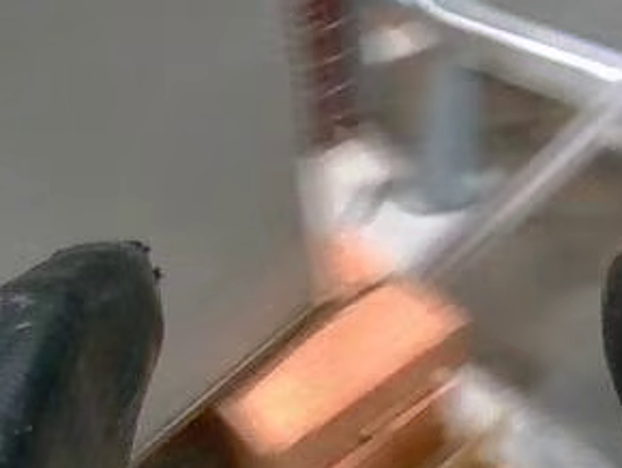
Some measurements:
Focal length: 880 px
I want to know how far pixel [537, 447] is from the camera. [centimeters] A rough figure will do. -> Close to 88 centimeters.
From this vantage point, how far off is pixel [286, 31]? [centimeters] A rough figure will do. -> The depth is 59 centimeters.
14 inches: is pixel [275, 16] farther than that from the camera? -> yes
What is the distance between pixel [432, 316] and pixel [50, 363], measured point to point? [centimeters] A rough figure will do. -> Just about 74 centimeters.
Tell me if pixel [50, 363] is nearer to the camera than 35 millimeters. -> no
